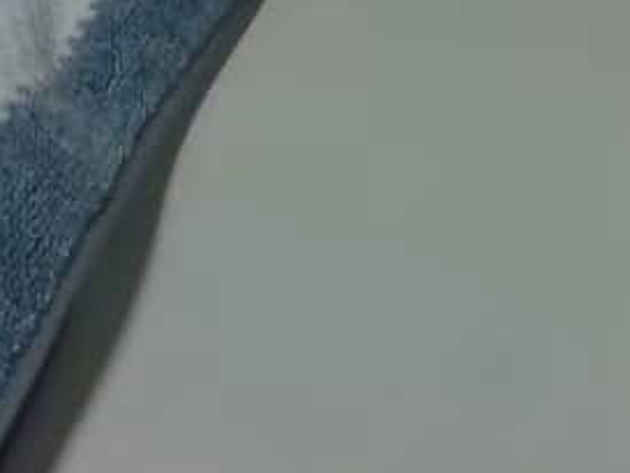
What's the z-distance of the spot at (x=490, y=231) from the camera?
Around 467 millimeters
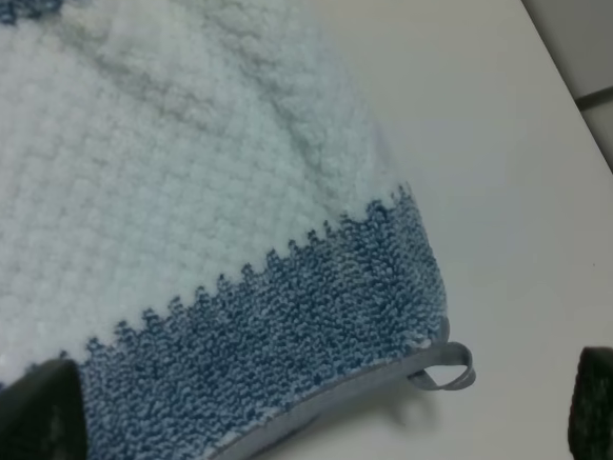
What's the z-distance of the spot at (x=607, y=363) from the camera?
Around 115 millimeters
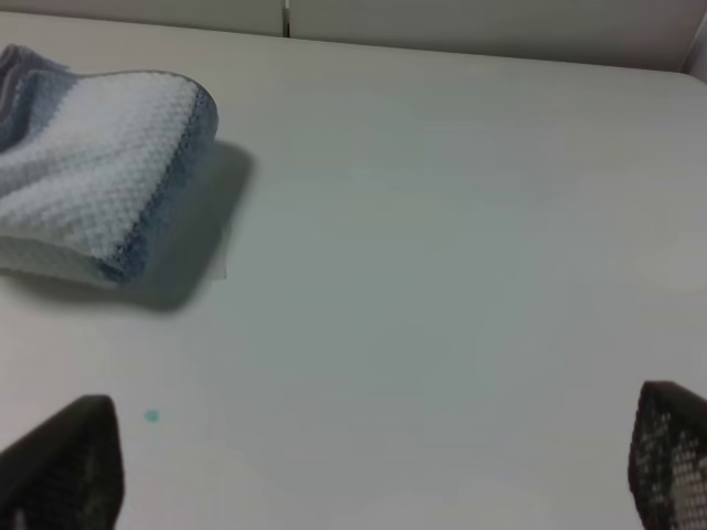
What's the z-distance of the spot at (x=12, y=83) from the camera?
Around 477 millimeters
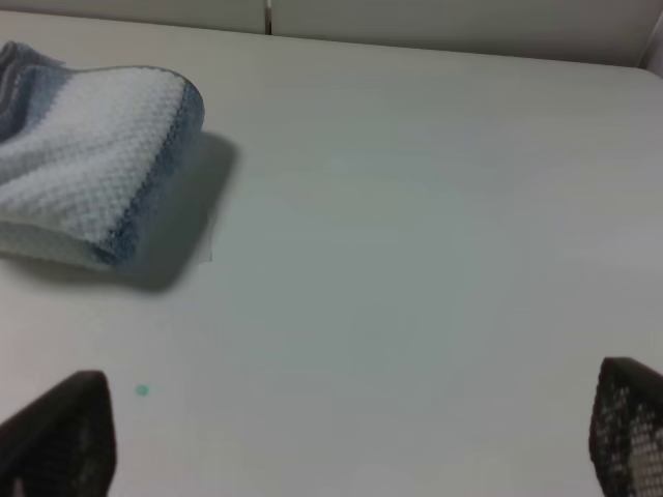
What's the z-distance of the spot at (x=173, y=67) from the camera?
Around 625 millimeters
